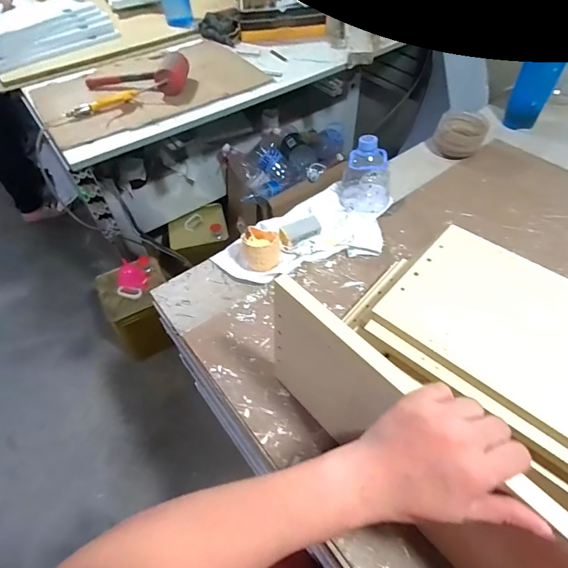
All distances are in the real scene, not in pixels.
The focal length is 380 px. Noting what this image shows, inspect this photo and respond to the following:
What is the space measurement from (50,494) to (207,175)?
4.321ft

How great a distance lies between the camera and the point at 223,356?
55.4 centimetres

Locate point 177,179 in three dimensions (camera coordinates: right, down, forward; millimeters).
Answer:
(-423, -415, 1518)

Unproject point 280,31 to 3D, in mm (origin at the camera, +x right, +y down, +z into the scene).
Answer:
(-11, -897, 1361)

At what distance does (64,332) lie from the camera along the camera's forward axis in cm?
170.4

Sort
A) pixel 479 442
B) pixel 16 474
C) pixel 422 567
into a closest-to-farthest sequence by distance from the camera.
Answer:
pixel 479 442 → pixel 422 567 → pixel 16 474

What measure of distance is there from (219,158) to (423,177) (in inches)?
39.13

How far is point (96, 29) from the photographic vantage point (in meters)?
1.38

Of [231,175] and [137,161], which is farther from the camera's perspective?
[231,175]

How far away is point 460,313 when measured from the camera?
46.9 cm

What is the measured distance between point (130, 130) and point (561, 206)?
1.01 metres

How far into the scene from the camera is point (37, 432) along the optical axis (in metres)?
1.42

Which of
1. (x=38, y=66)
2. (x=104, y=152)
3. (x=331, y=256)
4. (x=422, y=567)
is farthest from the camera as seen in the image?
(x=38, y=66)

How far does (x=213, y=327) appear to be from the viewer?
0.59 meters

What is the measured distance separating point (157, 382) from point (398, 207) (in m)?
1.27

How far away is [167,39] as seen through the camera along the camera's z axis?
4.758 ft

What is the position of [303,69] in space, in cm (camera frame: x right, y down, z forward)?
(6.2, -69.0, 123.2)

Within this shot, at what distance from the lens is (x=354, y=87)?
5.927ft

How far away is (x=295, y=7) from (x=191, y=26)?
418mm

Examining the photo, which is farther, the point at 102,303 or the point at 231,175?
the point at 231,175

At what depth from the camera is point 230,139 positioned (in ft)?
5.26

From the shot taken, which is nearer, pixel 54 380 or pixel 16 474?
pixel 16 474

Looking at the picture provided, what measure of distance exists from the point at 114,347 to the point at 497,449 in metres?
1.51
